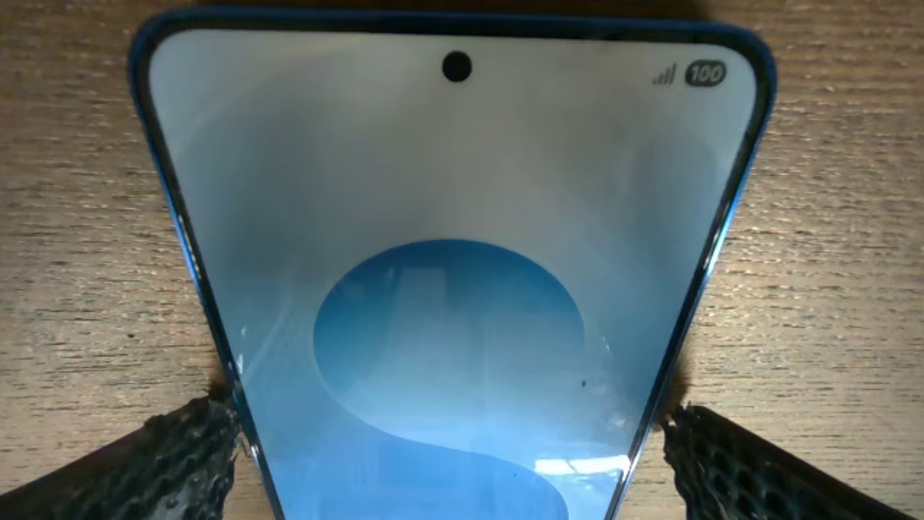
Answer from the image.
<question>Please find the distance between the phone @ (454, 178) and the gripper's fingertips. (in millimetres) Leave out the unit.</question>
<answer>57</answer>
